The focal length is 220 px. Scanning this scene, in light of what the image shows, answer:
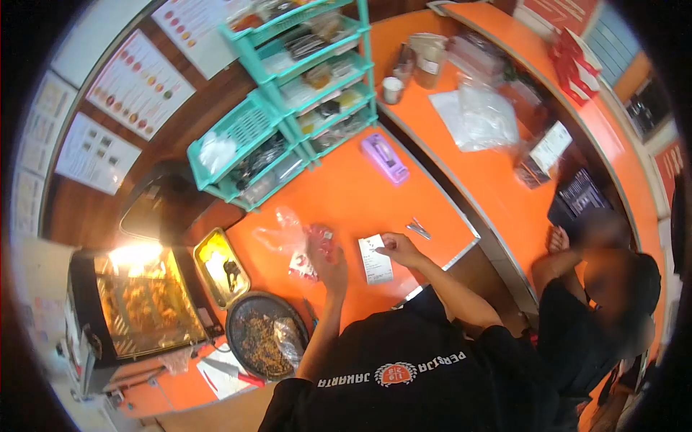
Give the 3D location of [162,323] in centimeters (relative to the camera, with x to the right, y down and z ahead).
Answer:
(-63.5, 33.8, 48.5)

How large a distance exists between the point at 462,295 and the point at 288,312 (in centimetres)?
53.8

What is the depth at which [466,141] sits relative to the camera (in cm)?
67.4

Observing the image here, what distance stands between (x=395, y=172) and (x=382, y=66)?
44.6 cm

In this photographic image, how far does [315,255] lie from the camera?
54.6cm

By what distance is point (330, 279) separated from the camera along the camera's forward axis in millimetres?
540

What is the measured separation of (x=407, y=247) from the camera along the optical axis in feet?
1.923

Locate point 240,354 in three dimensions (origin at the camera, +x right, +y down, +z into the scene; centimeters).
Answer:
(-42.2, 50.4, 66.9)

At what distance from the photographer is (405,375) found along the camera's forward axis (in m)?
0.250

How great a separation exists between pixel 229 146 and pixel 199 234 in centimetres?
51.9

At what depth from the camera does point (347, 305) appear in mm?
667

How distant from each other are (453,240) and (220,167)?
866 mm

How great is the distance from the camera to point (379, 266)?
63.7 cm

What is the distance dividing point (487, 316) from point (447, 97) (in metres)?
0.772

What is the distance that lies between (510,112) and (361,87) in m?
0.610

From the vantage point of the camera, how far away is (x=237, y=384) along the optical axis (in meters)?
0.666

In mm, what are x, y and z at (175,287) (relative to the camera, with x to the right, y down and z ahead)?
(-693, 255, 652)

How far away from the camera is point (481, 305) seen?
1.361ft
